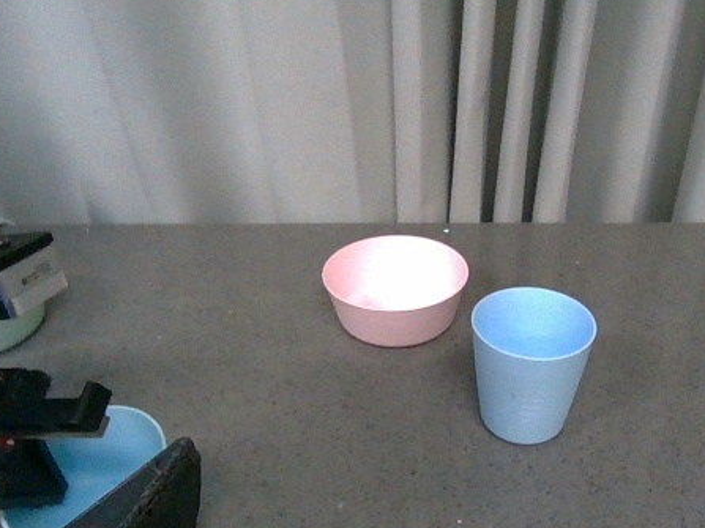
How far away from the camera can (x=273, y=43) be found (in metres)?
0.636

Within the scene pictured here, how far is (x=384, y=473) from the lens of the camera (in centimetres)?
38.8

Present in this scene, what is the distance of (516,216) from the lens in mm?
701

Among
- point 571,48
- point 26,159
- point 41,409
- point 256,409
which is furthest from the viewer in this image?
point 26,159

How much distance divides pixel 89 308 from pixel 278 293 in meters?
0.172

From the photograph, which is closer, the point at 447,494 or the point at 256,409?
the point at 447,494

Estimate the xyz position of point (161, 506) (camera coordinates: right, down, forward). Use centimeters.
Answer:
(-2.6, 3.3, 8.5)

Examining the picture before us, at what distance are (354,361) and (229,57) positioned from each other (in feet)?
1.141

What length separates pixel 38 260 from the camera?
29.4cm

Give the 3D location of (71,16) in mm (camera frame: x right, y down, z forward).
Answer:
(-265, -234, 636)

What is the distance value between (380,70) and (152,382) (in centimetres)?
36.9

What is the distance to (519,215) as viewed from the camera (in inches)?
27.63

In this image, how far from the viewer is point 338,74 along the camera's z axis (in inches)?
25.35

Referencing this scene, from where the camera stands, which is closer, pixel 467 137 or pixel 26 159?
pixel 467 137

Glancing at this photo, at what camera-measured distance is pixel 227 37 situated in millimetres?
645

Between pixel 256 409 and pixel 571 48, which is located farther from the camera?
pixel 571 48

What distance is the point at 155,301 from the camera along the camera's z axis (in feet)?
1.954

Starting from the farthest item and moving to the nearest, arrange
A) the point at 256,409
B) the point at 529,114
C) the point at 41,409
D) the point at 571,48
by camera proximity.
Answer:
1. the point at 529,114
2. the point at 571,48
3. the point at 256,409
4. the point at 41,409

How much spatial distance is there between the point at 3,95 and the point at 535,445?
644mm

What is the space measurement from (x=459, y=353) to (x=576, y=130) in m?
0.290

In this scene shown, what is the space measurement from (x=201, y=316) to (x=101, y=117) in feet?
0.879

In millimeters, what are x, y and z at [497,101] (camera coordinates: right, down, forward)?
(148, -164, 639)

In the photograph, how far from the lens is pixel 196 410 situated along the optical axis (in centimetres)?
45.6
